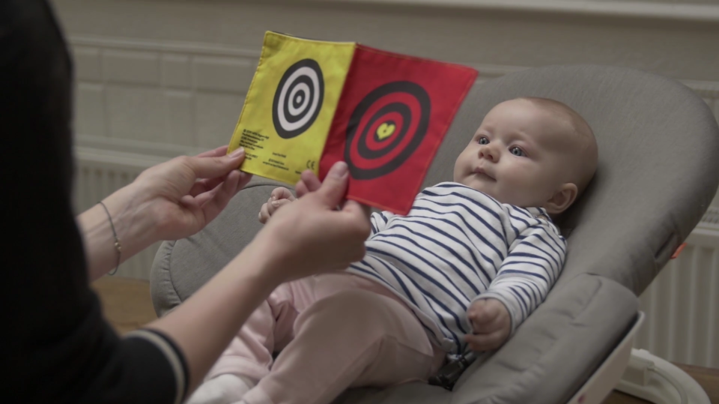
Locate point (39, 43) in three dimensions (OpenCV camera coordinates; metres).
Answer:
(-0.23, -0.11, 0.50)

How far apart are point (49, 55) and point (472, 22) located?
4.79ft

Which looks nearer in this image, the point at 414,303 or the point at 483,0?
the point at 414,303

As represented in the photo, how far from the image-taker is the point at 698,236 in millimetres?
1693

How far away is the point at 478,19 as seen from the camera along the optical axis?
1.83m

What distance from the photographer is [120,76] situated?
2.25 m

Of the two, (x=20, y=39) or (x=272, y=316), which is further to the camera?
(x=272, y=316)

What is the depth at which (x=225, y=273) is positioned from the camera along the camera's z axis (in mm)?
714

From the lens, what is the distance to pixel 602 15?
1.69 metres

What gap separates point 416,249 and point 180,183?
1.18 feet

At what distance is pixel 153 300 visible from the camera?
1270 mm

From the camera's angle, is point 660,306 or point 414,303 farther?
point 660,306

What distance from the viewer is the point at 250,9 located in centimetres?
206

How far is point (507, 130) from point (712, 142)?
12.1 inches

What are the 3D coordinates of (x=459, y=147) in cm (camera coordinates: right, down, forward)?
(19, -10, 134)

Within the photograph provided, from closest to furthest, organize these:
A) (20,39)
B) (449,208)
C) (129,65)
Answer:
(20,39) → (449,208) → (129,65)

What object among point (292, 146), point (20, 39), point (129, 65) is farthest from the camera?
point (129, 65)

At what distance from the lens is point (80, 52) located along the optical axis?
2279 mm

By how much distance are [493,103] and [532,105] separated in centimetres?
16

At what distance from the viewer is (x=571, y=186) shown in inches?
45.6

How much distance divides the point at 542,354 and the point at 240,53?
149cm

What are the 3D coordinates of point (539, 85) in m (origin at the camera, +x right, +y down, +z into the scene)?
(0.33, -0.21, 1.32)

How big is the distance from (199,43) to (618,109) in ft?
4.35
